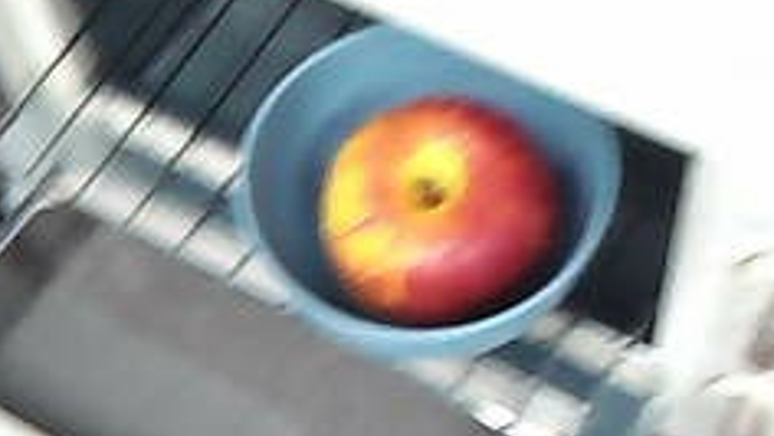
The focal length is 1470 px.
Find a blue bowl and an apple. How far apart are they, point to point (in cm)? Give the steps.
Blue bowl: pixel (378, 67), depth ~ 48.4 cm
Apple: pixel (437, 204), depth ~ 45.2 cm
Offset in the image plane ~ 5.2 cm
Depth offset = 48.4 - 45.2 = 3.2 cm
Distance = sqrt(offset in the image plane**2 + depth offset**2) = sqrt(5.2**2 + 3.2**2) = 6.1 cm
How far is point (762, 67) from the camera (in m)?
0.390
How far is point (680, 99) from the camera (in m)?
0.385
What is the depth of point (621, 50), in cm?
39.3
